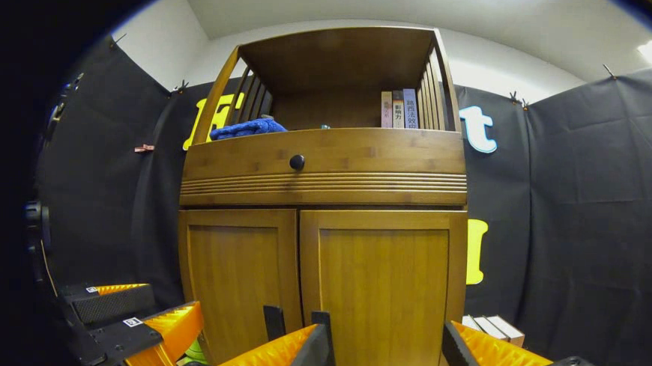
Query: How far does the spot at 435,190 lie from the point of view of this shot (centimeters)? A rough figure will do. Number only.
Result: 36
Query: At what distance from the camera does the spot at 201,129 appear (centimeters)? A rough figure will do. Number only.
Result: 48
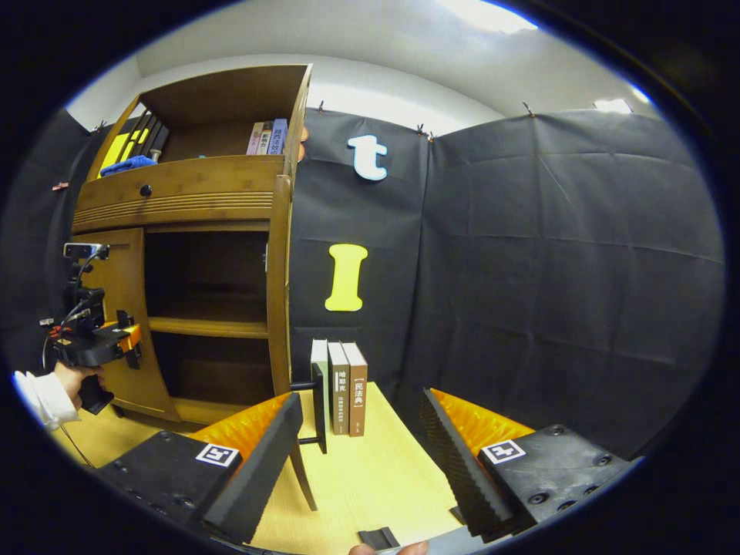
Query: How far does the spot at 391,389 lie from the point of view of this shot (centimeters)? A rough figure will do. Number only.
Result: 122
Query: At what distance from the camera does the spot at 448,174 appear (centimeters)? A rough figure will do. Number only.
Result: 106
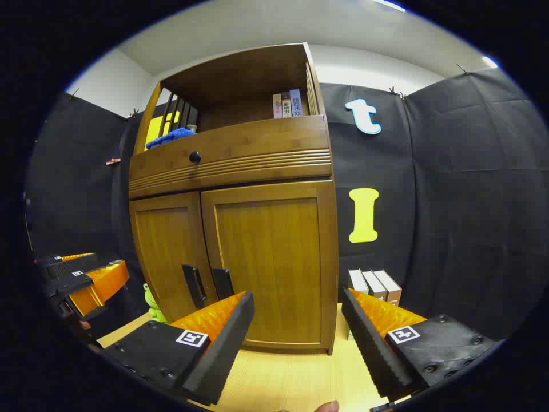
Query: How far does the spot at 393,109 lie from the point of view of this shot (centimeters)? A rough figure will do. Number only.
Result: 85
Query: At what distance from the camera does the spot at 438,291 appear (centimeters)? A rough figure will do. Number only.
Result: 59
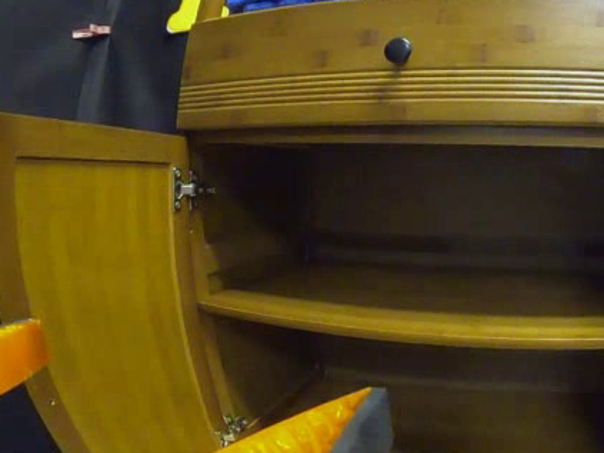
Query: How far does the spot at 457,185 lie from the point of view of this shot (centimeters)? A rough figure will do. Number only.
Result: 76
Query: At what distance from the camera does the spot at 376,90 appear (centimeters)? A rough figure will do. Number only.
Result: 41
